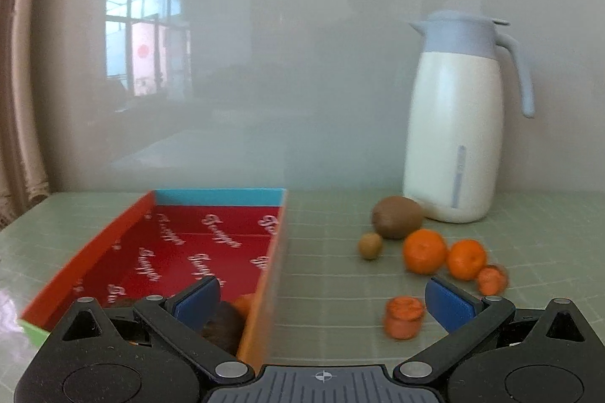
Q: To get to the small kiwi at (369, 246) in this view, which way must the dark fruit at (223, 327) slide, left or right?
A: right
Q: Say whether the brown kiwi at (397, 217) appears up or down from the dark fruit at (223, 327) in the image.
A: up
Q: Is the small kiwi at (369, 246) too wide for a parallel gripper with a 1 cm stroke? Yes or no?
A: yes
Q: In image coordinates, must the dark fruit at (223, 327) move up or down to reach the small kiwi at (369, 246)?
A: up
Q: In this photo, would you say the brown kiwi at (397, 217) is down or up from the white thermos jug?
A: down
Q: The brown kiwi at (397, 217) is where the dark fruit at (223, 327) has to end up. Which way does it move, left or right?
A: right
